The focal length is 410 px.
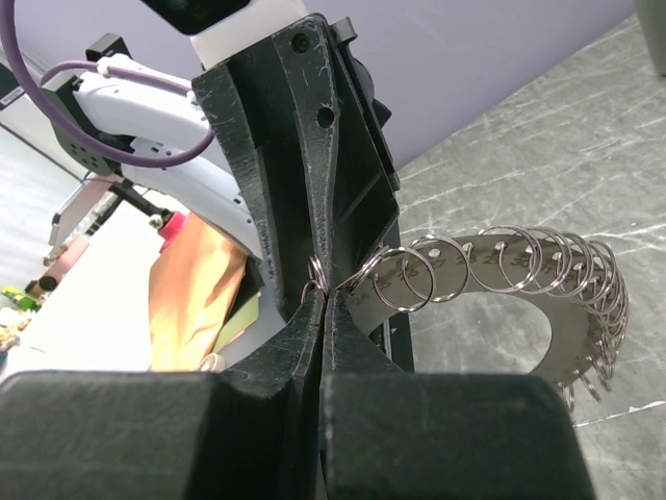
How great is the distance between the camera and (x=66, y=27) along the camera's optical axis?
2.030 feet

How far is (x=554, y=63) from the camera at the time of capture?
634 mm

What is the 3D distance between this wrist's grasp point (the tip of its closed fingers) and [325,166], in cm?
5.6

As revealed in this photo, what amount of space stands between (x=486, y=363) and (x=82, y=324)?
6.435ft

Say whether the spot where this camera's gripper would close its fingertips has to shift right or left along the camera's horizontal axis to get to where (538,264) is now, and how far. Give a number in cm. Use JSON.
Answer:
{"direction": "right", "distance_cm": 7.7}

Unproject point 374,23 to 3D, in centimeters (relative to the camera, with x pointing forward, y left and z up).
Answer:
(60.8, -5.0, 33.6)

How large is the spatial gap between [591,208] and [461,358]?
201mm

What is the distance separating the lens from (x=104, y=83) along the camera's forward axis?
366 mm

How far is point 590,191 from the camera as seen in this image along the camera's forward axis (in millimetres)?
425

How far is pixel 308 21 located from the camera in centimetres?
17.0

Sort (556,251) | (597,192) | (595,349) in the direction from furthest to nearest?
(597,192) → (595,349) → (556,251)

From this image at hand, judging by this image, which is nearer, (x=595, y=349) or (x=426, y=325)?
(x=595, y=349)

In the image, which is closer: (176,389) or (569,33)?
(176,389)

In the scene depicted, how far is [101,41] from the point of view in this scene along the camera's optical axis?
1.292 ft

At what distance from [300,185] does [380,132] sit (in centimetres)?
5.6

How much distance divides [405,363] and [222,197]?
0.277 meters

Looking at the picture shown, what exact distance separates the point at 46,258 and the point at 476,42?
265.8 cm

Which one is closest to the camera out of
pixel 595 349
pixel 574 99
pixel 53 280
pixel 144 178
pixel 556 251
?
pixel 556 251

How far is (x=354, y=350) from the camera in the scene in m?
0.089

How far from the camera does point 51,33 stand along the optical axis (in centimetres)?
62.5

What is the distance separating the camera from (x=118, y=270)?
6.681ft

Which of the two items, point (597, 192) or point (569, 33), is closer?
point (597, 192)

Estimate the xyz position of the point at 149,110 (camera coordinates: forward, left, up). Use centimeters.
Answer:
(35.7, 16.8, 12.0)

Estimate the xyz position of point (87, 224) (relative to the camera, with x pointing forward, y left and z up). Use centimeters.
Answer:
(288.4, 179.7, 16.6)

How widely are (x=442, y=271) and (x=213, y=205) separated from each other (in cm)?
37.5

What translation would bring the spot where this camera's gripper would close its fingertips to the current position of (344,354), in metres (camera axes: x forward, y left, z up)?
(-0.062, -0.006, -0.004)

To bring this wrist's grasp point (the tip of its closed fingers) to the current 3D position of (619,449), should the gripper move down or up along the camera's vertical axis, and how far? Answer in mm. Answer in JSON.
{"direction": "down", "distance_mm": 118}
